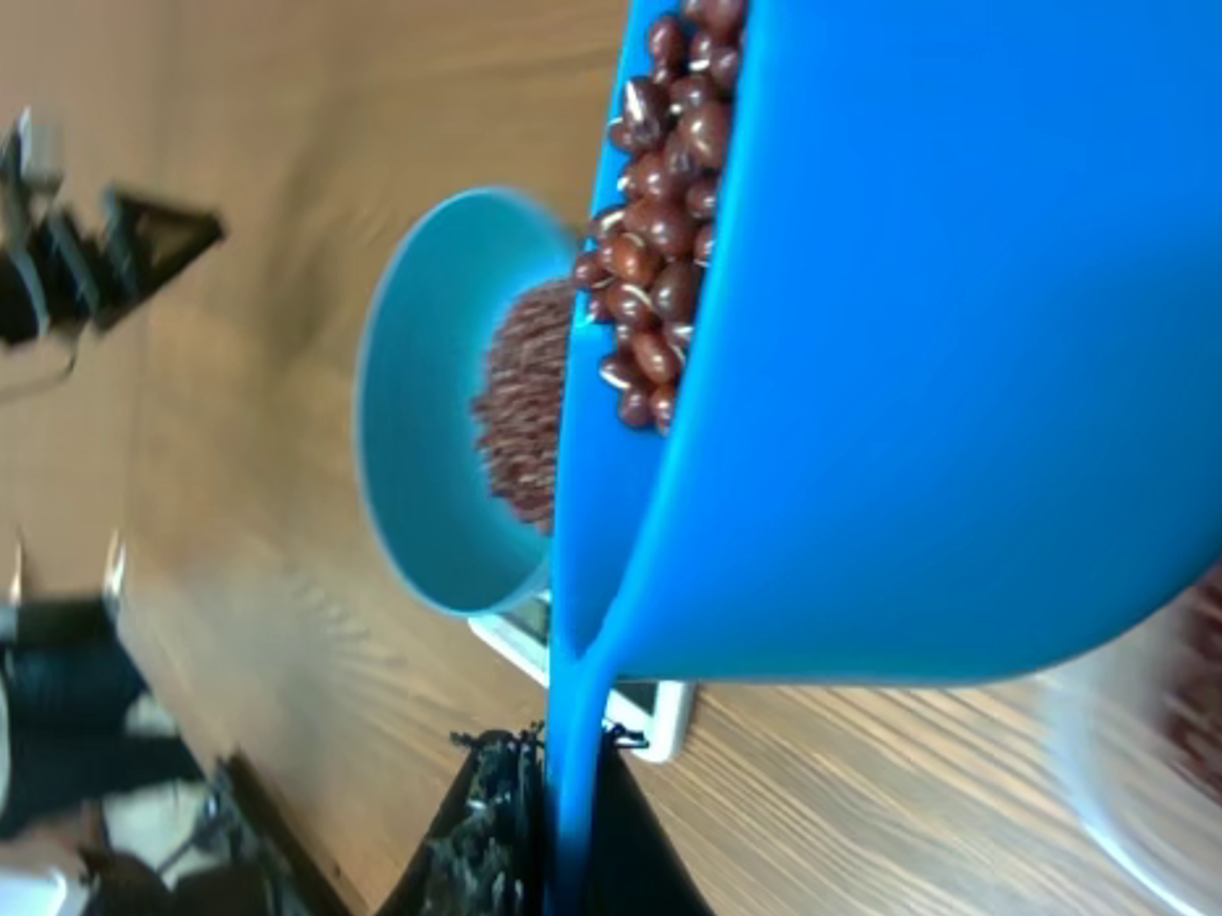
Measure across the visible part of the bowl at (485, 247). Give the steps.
Real size ≈ 16.8 cm
Edges: (441, 608), (475, 191)
Size in pixels = √((475 - 441)² + (608 - 191)²) = 418 px
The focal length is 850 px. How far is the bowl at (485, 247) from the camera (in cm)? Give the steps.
Depth = focal length · real size / size in pixels = 850 · 16.8 / 418 = 34.2 cm
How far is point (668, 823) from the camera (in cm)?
38.3
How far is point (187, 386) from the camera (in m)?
0.888
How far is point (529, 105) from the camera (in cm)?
47.3
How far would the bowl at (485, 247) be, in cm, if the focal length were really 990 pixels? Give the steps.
Depth = focal length · real size / size in pixels = 990 · 16.8 / 418 = 39.8 cm
